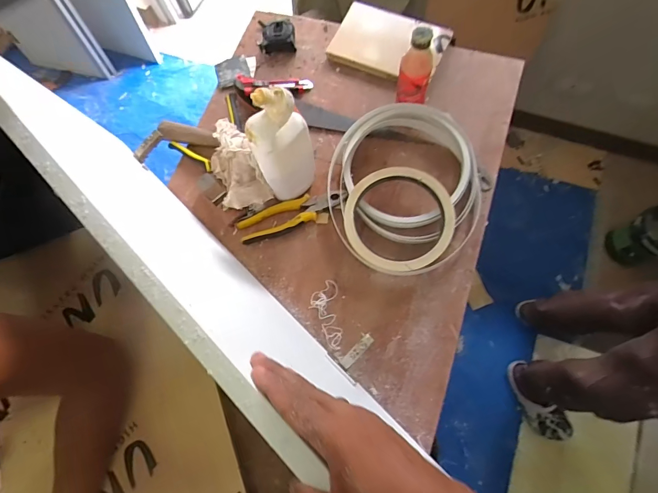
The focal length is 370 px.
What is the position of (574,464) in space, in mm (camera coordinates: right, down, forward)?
(767, 680, 1161)

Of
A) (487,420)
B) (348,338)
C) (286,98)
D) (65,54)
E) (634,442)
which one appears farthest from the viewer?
(65,54)

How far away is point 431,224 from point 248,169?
0.34 metres

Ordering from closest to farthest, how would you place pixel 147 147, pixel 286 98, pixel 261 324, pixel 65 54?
pixel 286 98 < pixel 261 324 < pixel 147 147 < pixel 65 54

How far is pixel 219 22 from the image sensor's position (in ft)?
6.22

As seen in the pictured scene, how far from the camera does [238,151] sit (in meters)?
0.63

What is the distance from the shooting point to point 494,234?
1.45 meters

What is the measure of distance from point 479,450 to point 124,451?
42.72 inches

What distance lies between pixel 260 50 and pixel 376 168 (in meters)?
0.38

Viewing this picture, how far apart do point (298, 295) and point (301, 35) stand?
0.59m

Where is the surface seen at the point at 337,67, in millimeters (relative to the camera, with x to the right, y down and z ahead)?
(19, -385, 799)

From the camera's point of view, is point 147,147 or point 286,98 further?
point 147,147

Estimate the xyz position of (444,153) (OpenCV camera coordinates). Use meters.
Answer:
(0.221, -0.177, 0.713)

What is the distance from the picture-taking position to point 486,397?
1249mm

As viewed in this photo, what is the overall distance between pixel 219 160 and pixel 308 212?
0.652ft

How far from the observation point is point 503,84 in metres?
0.76

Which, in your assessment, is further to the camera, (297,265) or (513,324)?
(513,324)

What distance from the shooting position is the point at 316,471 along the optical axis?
25.9cm

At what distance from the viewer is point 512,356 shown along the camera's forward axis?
4.155ft

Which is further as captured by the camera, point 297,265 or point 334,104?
point 334,104

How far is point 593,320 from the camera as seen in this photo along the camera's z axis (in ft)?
3.32

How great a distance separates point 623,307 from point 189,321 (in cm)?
98.4

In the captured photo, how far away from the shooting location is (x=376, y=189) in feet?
2.37
